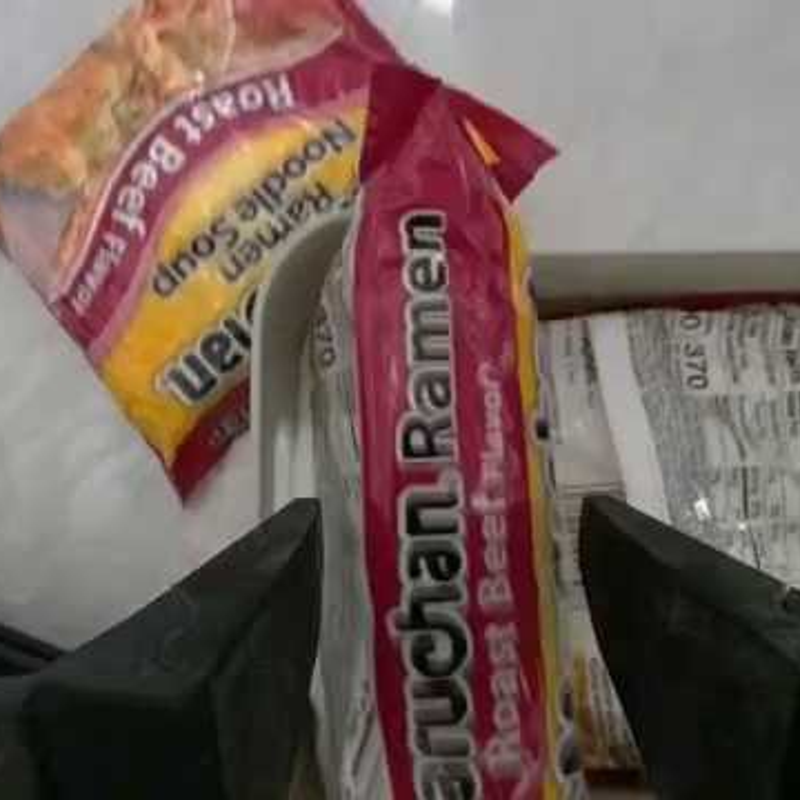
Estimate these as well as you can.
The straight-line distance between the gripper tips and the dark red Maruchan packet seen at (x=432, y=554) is 0.4 inches.
